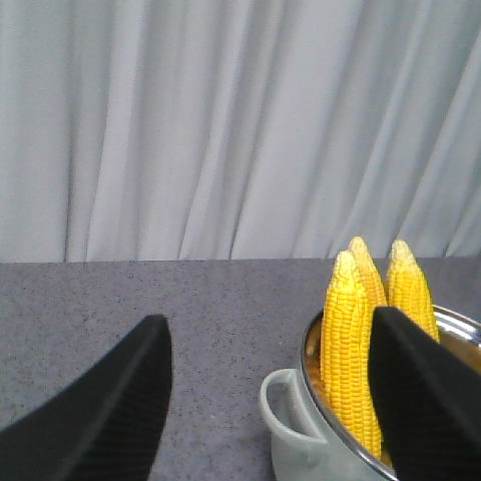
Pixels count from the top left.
Query: For the pot located at (315, 448), what's the left/right correction for the gripper?
A. right by 4 cm
B. left by 4 cm
Result: A
Query: Would lining up on the corn located at (406, 290) mean heading right?
A. Yes
B. No
Result: A
Query: Does the hand have to go higher or lower in its camera image to point at the pot located at (315, 448)?
A. up
B. down
Result: B
